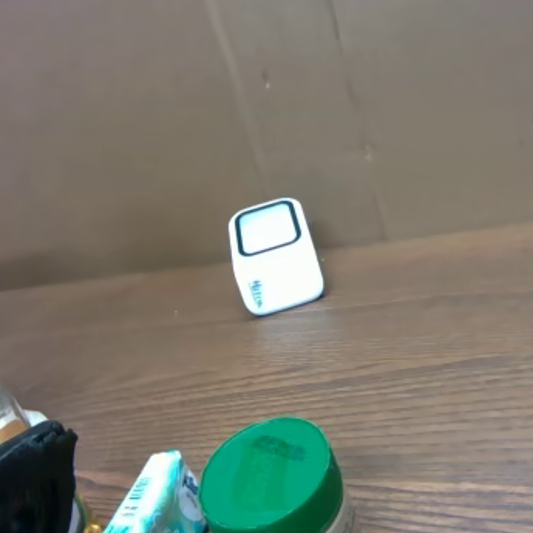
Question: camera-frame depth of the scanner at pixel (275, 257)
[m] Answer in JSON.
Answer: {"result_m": 0.537}

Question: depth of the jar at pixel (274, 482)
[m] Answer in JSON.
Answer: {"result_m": 0.228}

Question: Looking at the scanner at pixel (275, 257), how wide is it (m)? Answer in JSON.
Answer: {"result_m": 0.090}

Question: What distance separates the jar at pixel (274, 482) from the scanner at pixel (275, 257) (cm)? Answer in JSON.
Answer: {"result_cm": 33.0}

